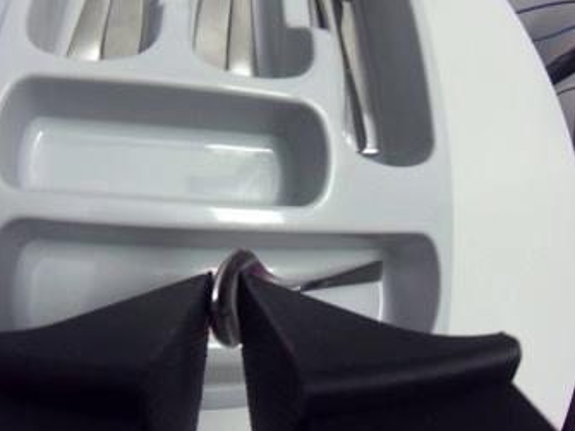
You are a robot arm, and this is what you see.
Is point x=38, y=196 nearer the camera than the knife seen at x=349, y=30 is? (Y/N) Y.
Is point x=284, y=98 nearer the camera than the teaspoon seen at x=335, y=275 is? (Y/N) Y.
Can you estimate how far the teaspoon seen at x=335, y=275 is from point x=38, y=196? approx 13.4 centimetres
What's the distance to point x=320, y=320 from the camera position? Estimated at 6.6 centimetres.
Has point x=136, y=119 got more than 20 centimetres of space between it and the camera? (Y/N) N.
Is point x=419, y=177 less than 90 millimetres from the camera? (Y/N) N.
